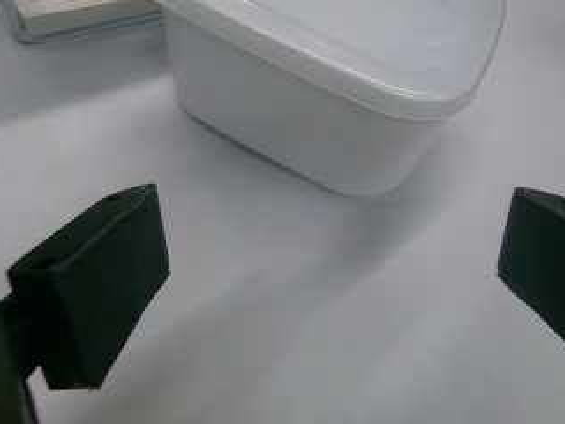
Query: what depth is the surface at 542,60 at
Result: roughly 0.249 m
Query: Q: distance between the surface at 177,163 and the surface at 477,267?
Result: roughly 0.130 m
Query: Out of the surface at 398,131 and the surface at 177,163, which is closer in?
Result: the surface at 398,131
Query: Estimate the camera's range to the surface at 0,170.
Result: roughly 0.145 m
Query: How far is the surface at 78,198 from the surface at 0,170?
Result: roughly 0.031 m
Query: Which sits further from the lens, the surface at 78,198 or the surface at 458,87?
Result: the surface at 78,198
Query: What is the depth value of the surface at 477,267?
Result: roughly 0.151 m
Query: distance from the surface at 398,131 to the surface at 458,87?
Result: roughly 0.023 m
